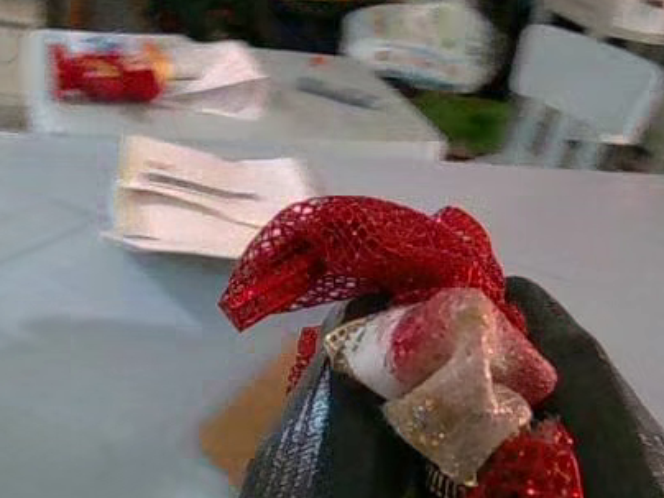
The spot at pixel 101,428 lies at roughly 22.4 centimeters from the camera.
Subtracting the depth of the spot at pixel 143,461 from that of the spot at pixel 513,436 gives -15.6 centimeters.
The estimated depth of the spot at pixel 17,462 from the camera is 20.7 centimeters.
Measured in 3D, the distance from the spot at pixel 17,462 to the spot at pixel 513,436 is 19.1 centimeters.
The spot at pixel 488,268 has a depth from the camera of 7.6 centimeters.
